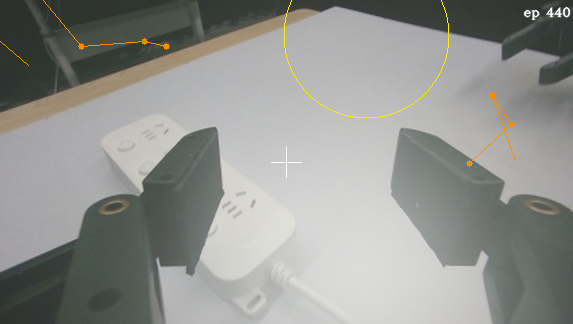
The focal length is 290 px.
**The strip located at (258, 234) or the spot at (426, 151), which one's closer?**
The spot at (426, 151).

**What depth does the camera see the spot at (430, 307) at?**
About 193 mm.

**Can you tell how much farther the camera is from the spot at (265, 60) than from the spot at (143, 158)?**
About 226 mm.

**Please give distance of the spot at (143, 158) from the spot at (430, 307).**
About 246 mm.

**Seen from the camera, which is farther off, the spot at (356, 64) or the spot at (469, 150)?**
The spot at (356, 64).

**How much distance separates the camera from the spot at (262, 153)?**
About 305 mm.

